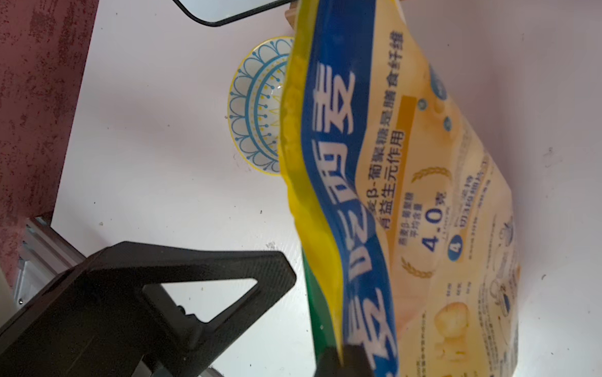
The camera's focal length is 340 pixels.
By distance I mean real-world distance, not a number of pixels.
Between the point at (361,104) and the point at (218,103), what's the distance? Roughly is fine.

36 centimeters

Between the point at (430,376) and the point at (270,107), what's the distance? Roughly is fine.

29 centimeters

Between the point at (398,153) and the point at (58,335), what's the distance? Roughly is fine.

13 centimeters

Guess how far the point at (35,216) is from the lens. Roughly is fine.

67 centimeters

